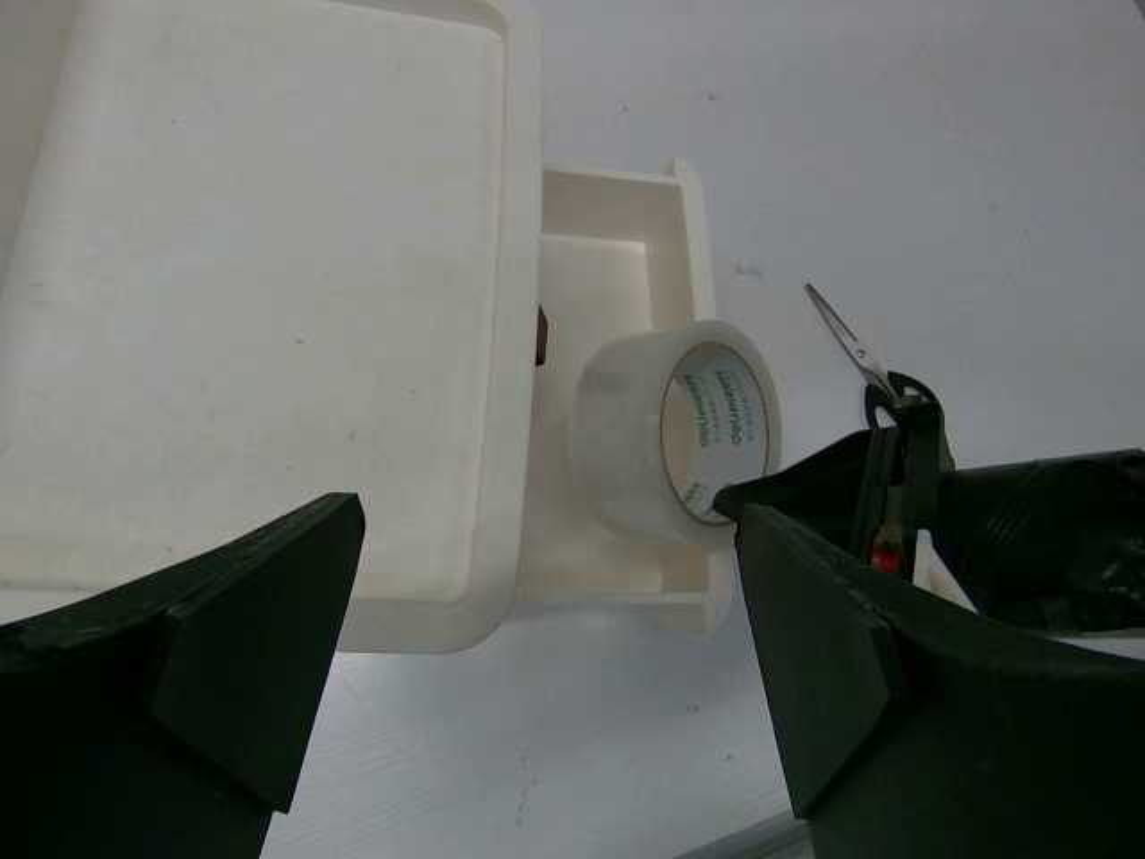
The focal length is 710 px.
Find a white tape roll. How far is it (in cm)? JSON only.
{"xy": [621, 425], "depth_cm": 28.5}
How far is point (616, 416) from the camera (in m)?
0.29
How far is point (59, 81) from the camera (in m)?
0.26
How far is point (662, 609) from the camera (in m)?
0.40
